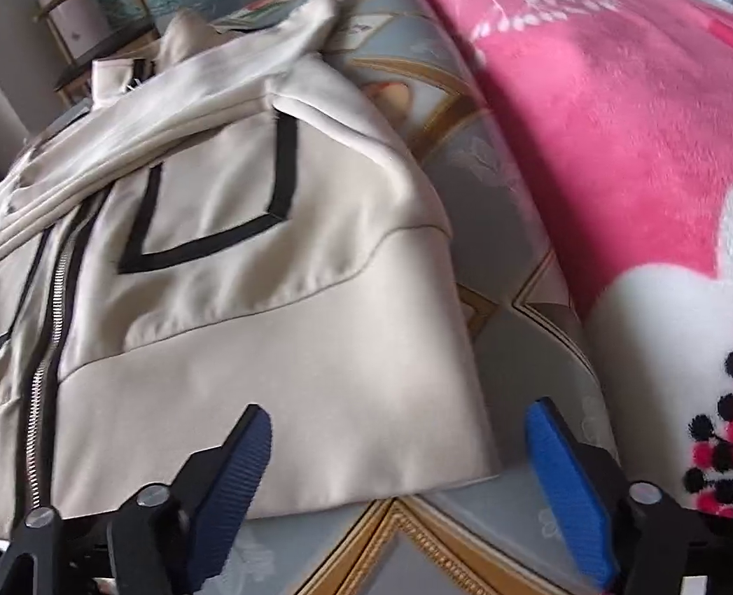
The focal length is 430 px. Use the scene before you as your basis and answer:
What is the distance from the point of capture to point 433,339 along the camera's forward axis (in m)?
0.142

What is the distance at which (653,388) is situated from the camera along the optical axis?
140 mm

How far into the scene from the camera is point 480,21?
0.986 ft

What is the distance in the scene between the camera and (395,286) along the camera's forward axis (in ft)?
0.501

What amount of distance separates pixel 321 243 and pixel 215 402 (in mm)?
84

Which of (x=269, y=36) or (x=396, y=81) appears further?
(x=269, y=36)

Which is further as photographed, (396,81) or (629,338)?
(396,81)

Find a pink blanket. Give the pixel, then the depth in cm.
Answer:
[716,133], 15.0 cm

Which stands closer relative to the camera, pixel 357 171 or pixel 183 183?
pixel 357 171

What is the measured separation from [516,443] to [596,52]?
0.241m

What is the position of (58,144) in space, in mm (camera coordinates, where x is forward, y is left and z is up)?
(386, 364, 178)

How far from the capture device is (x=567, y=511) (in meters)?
0.080

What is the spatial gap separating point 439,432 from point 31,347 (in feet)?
0.864

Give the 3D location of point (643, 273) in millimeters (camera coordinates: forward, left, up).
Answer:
(155, -117, 11)

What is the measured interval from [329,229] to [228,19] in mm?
561

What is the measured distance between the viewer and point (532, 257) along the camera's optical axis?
168 millimetres

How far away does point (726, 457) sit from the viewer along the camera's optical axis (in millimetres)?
108

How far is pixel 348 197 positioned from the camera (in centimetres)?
21.0
